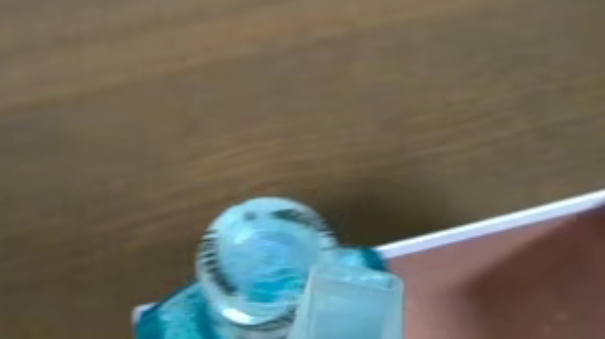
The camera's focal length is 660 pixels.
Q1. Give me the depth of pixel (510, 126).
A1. Approx. 379 millimetres

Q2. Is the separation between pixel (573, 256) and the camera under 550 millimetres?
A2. Yes

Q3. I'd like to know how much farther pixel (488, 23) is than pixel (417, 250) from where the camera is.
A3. Approx. 170 millimetres

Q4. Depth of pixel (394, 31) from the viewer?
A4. Approx. 410 millimetres

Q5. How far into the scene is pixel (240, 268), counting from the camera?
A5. Approx. 150 millimetres

